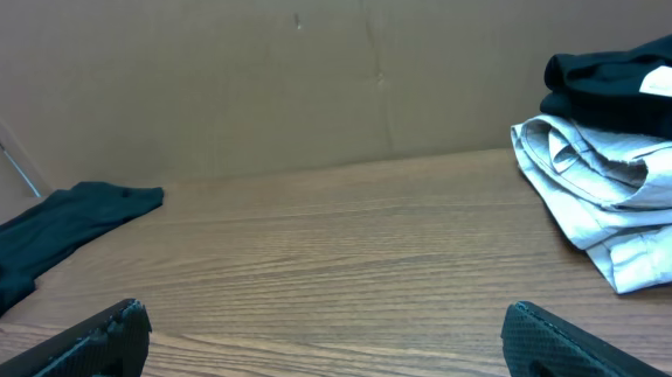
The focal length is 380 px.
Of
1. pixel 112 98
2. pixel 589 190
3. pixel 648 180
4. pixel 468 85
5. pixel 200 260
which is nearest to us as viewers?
pixel 648 180

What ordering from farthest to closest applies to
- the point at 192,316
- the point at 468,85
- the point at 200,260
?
1. the point at 468,85
2. the point at 200,260
3. the point at 192,316

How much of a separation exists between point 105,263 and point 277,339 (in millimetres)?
341

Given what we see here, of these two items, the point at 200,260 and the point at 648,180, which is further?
the point at 200,260

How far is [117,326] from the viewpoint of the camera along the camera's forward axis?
0.08m

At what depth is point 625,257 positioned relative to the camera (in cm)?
30.7

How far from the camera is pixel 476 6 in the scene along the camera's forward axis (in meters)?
0.50

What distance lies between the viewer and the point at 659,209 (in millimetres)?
298

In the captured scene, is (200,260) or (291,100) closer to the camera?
(200,260)

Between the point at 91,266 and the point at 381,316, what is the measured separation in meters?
0.44

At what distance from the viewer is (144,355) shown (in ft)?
0.31

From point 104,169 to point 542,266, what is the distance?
82.2 cm

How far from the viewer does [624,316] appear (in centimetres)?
28.9

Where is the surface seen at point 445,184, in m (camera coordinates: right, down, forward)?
(0.150, -0.005, 0.523)

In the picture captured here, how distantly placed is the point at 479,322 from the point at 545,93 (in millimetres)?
382

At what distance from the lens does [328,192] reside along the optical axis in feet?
1.92

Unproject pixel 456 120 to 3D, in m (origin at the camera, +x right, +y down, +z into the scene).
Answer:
(0.186, -0.105, 0.590)

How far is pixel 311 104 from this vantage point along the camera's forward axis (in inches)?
24.32

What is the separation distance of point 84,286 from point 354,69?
0.48m

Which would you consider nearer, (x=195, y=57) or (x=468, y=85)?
(x=468, y=85)

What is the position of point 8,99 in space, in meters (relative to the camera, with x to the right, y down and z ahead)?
(-0.663, -0.180, 0.739)

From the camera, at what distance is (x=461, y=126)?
0.59m

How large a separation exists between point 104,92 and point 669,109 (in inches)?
31.37
